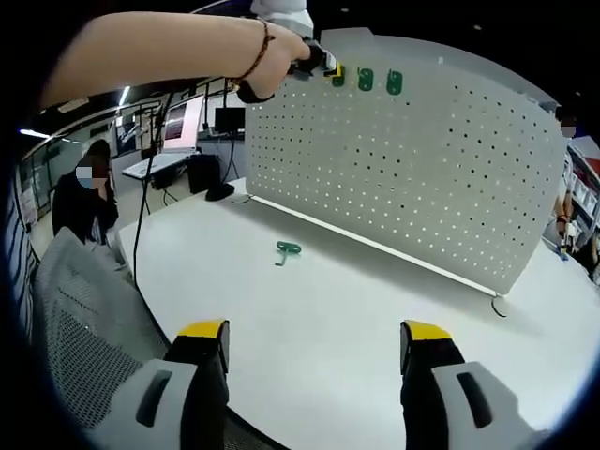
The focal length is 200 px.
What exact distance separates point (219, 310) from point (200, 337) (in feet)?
0.584

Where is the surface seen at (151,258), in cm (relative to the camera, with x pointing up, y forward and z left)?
(-5.5, 29.5, 31.5)

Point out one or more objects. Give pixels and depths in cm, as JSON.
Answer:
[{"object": "pegboard", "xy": [412, 159], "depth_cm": 28.1}, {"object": "table", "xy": [375, 309], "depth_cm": 25.7}]

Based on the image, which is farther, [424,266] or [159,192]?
[159,192]

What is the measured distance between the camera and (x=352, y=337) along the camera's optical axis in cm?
21.8

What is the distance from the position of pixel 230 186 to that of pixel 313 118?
36.5 cm

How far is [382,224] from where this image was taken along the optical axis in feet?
1.187

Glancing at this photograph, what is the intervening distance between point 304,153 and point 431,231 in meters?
0.295

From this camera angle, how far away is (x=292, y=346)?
203mm

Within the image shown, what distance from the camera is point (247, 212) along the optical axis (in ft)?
1.577

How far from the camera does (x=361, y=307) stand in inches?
10.20

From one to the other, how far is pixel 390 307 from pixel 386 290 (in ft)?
0.119

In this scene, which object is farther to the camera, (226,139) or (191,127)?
(226,139)

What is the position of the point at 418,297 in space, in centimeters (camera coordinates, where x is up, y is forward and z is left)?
(-10.9, 27.4, -17.4)

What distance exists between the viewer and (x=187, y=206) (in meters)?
0.488

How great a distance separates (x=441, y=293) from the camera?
0.279 metres

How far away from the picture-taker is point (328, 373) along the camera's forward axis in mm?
175

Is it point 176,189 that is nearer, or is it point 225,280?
point 225,280
